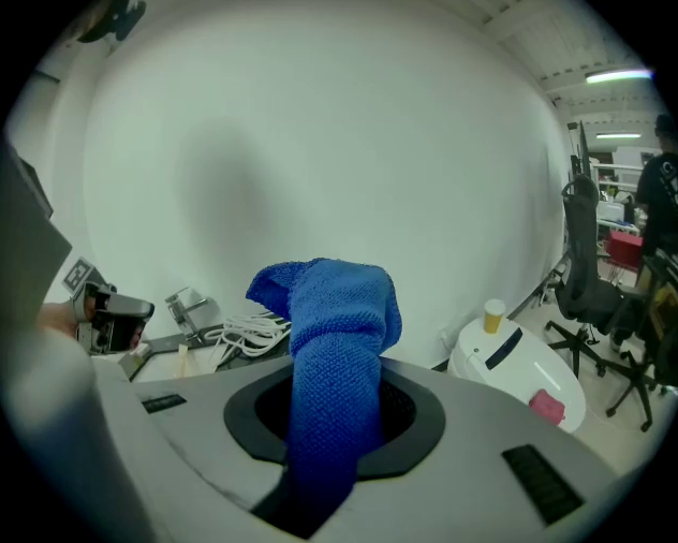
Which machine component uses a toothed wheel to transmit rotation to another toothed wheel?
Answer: A gear.
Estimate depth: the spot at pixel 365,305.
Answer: 3.2 inches
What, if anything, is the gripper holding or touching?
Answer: The gripper appears to be holding a blue, textured cloth.
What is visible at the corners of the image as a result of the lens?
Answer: Dark, rounded vignetting.
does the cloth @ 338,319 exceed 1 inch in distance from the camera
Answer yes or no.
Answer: yes
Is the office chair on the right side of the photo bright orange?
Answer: No, the office chair on the right is black.
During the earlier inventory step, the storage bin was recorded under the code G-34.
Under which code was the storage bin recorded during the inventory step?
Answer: The storage bin was recorded under the code G-34.
